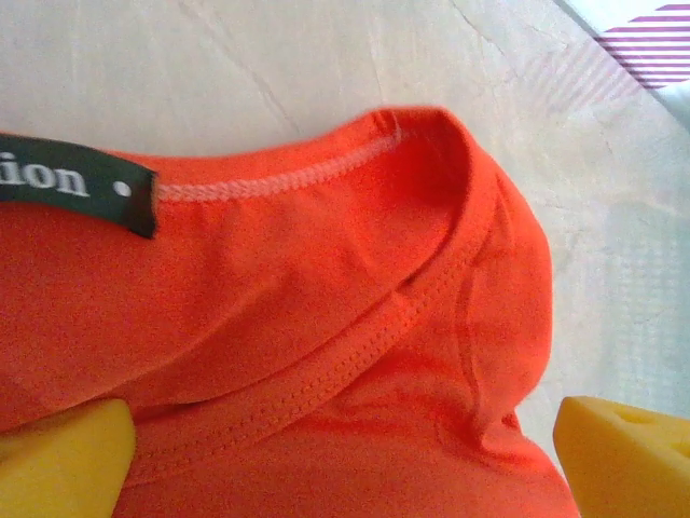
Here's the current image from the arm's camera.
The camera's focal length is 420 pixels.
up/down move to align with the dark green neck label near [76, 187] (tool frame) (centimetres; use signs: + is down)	-4.7
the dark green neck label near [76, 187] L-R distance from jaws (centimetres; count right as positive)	-5.7
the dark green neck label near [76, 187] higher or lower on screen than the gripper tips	higher
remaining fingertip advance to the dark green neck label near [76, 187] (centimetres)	1.9
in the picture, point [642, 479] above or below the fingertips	below
